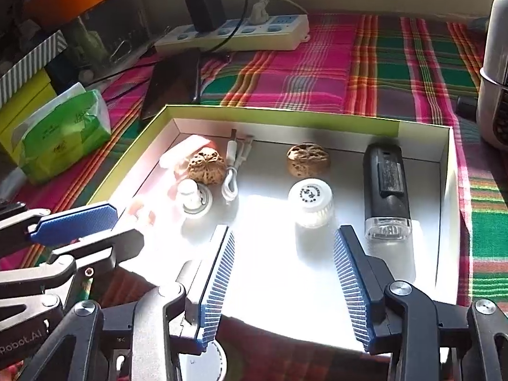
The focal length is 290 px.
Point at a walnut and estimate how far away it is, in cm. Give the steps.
Location: (308, 160)
Edges: (287, 160), (330, 160)
Size in pixels = 330 - 287 = 43 px
Physical size: about 2.9 cm
Depth = focal length * physical size / size in pixels = 290 * 2.9 / 43 = 19.6 cm
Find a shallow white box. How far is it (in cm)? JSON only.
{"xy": [450, 201], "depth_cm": 15.3}
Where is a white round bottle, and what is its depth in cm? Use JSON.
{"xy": [310, 201], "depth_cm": 17.7}
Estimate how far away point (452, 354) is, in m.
0.06
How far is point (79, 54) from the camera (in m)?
0.45
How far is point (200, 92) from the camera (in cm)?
32.9
